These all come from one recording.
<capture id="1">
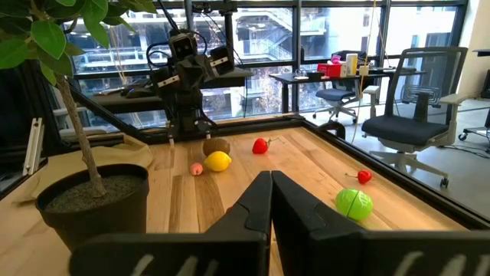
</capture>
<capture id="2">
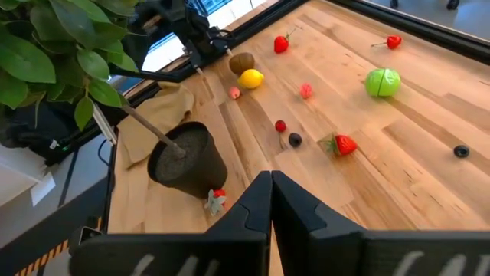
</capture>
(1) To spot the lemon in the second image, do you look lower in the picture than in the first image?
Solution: No.
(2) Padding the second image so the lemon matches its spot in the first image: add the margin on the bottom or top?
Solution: Top.
